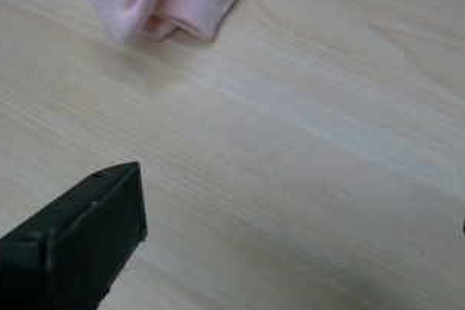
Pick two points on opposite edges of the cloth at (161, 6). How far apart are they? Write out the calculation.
Actual size ≈ 6.5 cm
Edges: (95, 6), (229, 6)
Apparent size = 229 − 95 = 134 px
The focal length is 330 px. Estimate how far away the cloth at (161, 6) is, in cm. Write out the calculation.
Distance = focal length × actual size / apparent size = 330 × 6.5 / 134 = 16.0 cm
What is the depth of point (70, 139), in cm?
15.7
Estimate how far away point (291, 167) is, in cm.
14.7
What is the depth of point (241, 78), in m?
0.165
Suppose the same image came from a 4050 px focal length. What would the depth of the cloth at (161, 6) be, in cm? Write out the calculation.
Distance = focal length × actual size / apparent size = 4050 × 6.5 / 134 = 196.5 cm
